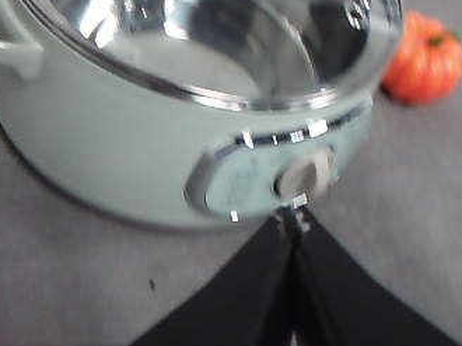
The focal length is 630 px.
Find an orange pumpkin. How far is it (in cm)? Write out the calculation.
Location: (426, 69)
Edges: (412, 102), (442, 24)
Size in the image = √((442 − 412)² + (102 − 24)²) = 84 px
Physical size ≈ 7.4 cm
Depth = focal length × physical size ÷ size in the image = 630 × 7.4 ÷ 84 = 55.5 cm
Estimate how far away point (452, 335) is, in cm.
41.9
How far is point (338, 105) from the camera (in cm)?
33.9
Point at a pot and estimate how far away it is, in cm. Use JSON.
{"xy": [186, 48], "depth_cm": 50.2}
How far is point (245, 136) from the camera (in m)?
0.318
